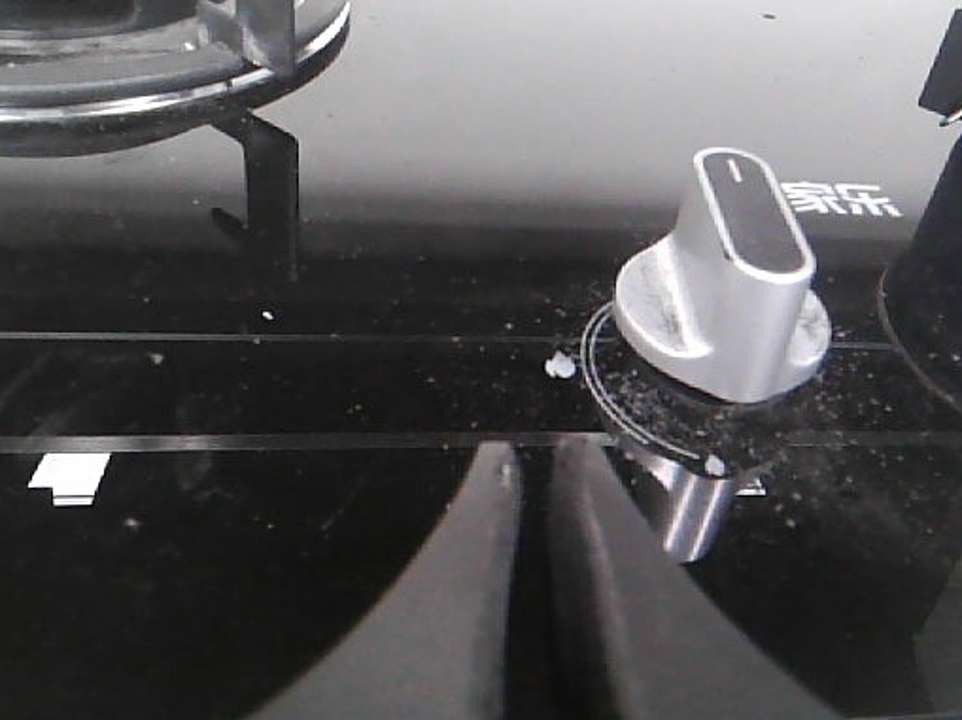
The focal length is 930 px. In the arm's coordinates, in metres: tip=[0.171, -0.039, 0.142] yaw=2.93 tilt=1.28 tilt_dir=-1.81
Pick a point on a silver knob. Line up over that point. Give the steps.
Silver knob: at (719, 307)
Where the gripper would land: (506, 664)
Offset right in the image ≈ 0.034 m
Offset up in the image ≈ 0.054 m
Image right, in the arm's axes = (cos(yaw), sin(yaw)) = (cos(2.93), sin(2.93)) = (-0.978, 0.210)
Image up, in the arm's axes = (-sin(yaw), cos(yaw)) = (-0.210, -0.978)
Move = offset right × image right + offset up × image up = 0.034 × (-0.978, 0.210) + 0.054 × (-0.210, -0.978) = (-0.045, -0.046) m
New position = tip + move = (0.171, -0.039) + (-0.045, -0.046) = (0.126, -0.085) m
Distance to move = √((-0.045)² + (-0.046)²) = 0.064 m
Lined up to begin with (within 0.02 m)? 0.064 ≥ 0.02, so no
